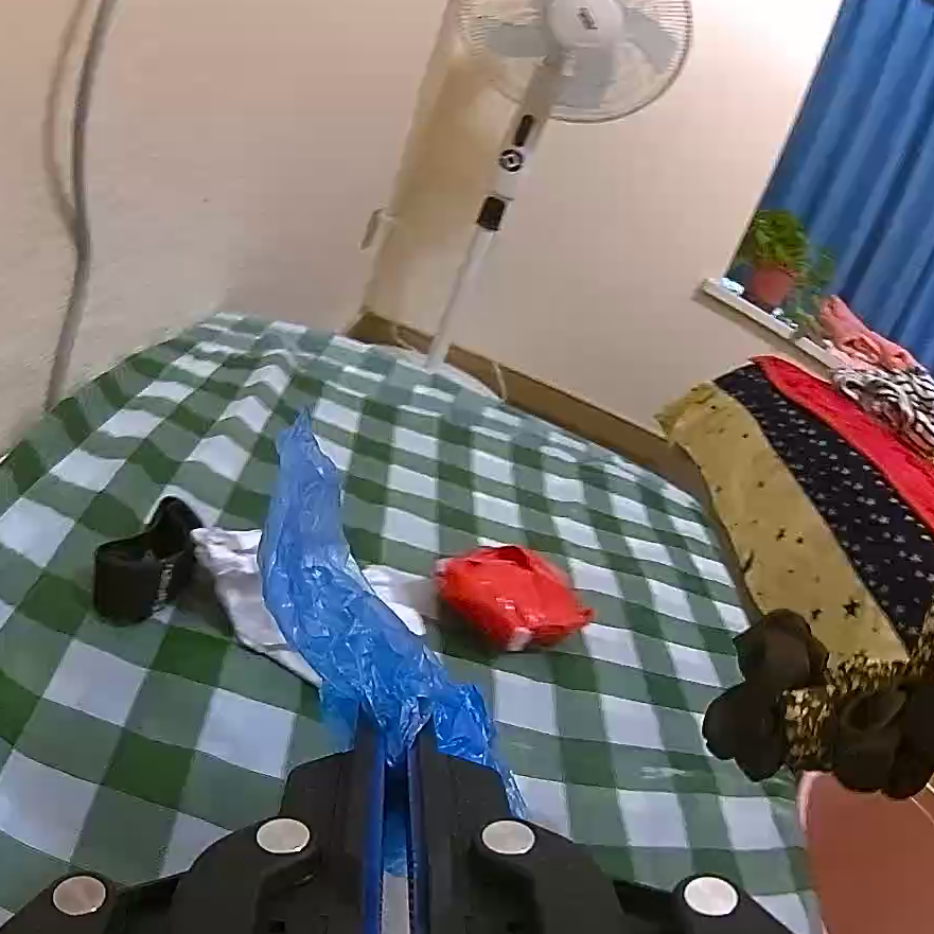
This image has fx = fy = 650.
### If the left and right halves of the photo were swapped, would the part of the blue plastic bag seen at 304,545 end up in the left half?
no

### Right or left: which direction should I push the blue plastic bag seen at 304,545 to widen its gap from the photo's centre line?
left

